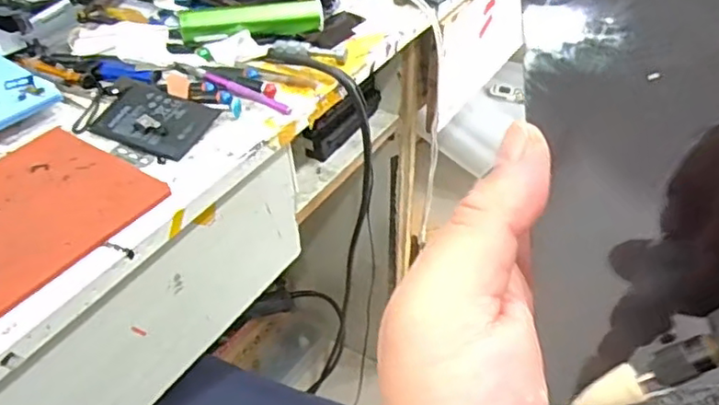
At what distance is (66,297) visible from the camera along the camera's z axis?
1.369ft

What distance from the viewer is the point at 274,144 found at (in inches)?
21.76

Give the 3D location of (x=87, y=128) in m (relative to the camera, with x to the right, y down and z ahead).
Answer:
(-0.242, -0.066, 0.558)

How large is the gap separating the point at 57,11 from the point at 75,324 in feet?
1.27

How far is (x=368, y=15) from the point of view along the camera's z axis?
731mm

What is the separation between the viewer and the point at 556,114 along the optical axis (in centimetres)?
19.3

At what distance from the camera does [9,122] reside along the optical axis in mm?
547

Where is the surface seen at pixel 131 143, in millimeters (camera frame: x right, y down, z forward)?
(-193, -50, 531)

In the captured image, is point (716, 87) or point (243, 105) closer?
point (716, 87)

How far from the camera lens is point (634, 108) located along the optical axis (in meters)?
0.19

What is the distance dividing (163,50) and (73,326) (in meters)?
0.32

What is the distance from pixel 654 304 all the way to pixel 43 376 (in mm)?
406

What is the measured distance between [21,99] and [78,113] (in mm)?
47

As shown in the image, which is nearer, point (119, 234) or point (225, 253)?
point (119, 234)

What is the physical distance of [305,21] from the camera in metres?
0.66

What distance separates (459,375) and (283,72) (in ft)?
1.67

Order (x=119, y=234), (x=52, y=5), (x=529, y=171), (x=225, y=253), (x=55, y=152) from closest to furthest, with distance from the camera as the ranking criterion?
(x=529, y=171)
(x=119, y=234)
(x=55, y=152)
(x=225, y=253)
(x=52, y=5)

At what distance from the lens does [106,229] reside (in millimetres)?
456

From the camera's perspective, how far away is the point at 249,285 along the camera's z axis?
2.065 ft

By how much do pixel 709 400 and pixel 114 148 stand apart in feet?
1.57

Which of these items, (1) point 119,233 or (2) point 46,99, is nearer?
(1) point 119,233

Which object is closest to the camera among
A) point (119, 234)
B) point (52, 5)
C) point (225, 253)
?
point (119, 234)

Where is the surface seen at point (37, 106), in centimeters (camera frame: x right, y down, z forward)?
(-28.9, -8.6, 56.1)
